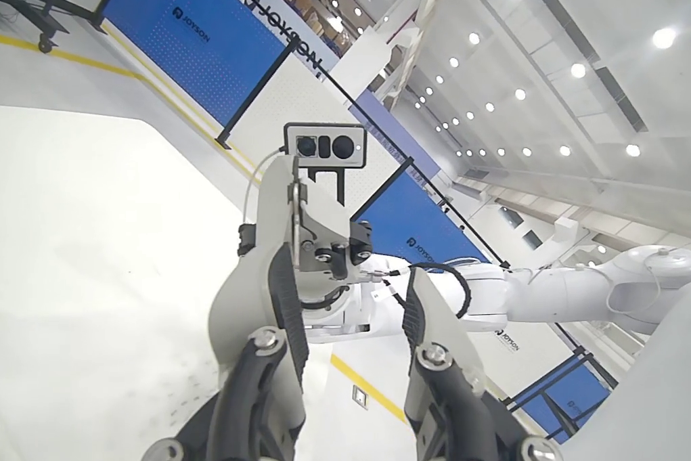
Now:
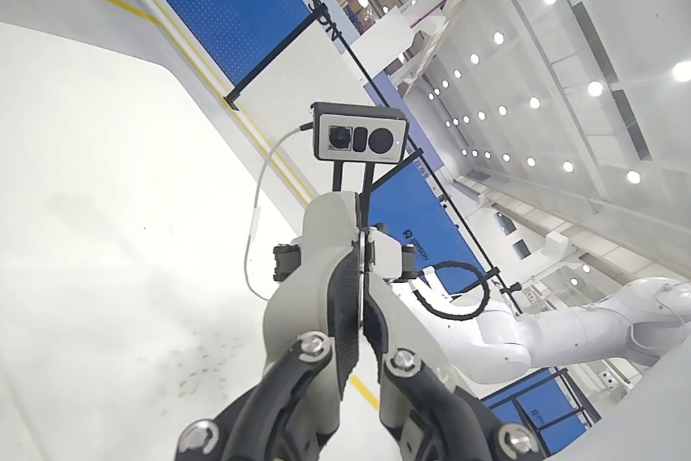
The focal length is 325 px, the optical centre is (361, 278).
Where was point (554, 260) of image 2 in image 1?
[567, 246]
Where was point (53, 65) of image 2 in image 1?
[32, 135]
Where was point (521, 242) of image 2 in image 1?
[531, 233]
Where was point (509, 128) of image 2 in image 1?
[500, 122]
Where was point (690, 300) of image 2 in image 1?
[685, 262]
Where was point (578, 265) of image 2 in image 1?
[592, 246]
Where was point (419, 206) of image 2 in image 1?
[419, 213]
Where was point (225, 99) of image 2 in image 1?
[216, 140]
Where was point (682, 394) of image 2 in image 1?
[682, 360]
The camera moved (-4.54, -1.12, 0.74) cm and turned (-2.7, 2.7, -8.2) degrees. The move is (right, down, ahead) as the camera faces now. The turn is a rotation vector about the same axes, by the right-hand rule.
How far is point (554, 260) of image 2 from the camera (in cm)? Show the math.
Same point in image 1: (567, 246)
Lens distortion: small
Without the rotation = (567, 246) rotated by (2.7, -2.7, 8.2) degrees = (550, 260)
Shift in x = 550 - 554 = -4 px, too small to triangulate
Estimated depth: about 569.1 cm
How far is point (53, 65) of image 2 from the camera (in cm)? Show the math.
Same point in image 1: (32, 135)
Lens distortion: too large to triangulate
Estimated depth: about 34.9 cm
